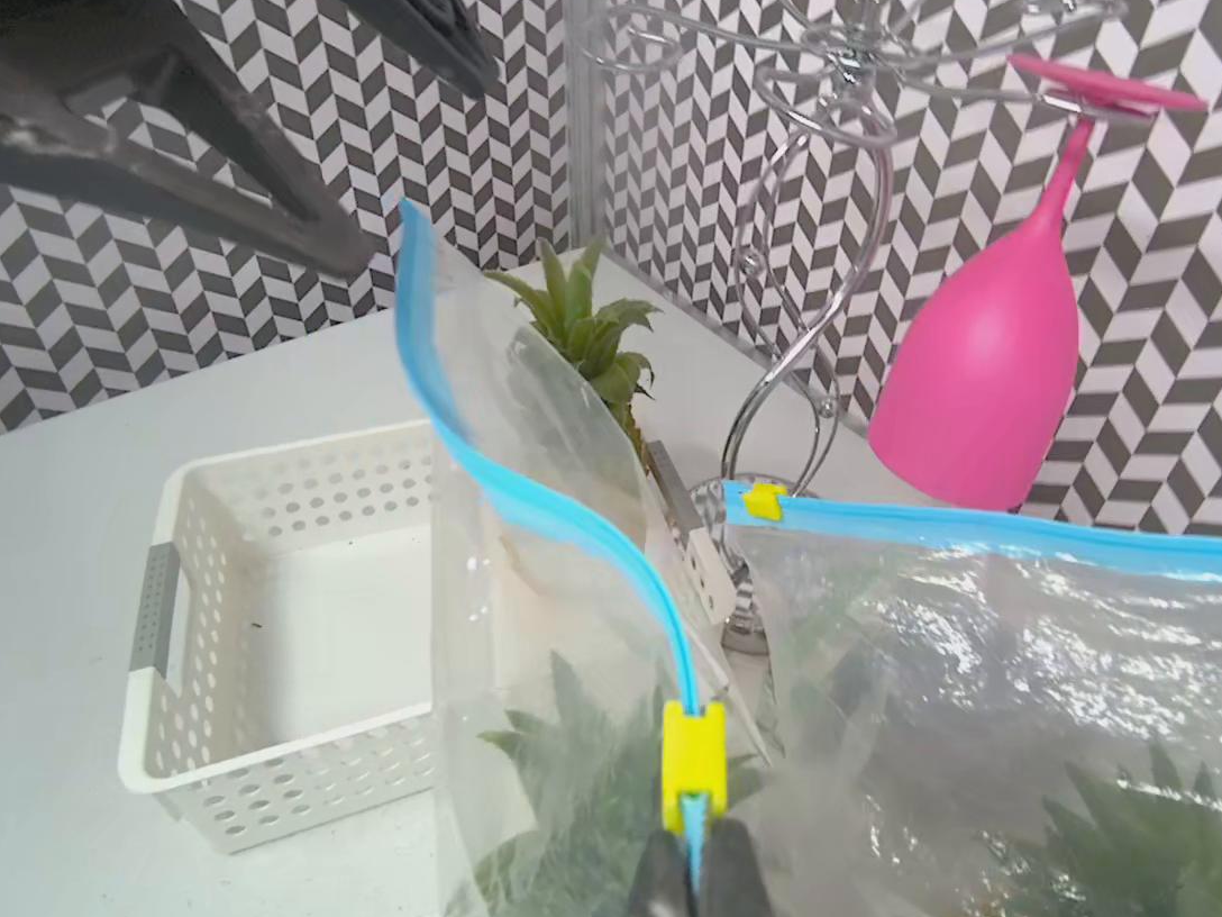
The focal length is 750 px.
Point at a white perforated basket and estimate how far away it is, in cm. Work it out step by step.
Pixel: (281, 705)
Opposite edges: (276, 448), (276, 837)
Span in pixels = 837 − 448 = 389 px
Real span ≈ 21.5 cm
Depth = focal length × real span / span in pixels = 750 × 21.5 / 389 = 41.5 cm
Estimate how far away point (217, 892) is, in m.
0.37
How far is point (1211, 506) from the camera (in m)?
0.47
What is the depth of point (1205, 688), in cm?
16.7
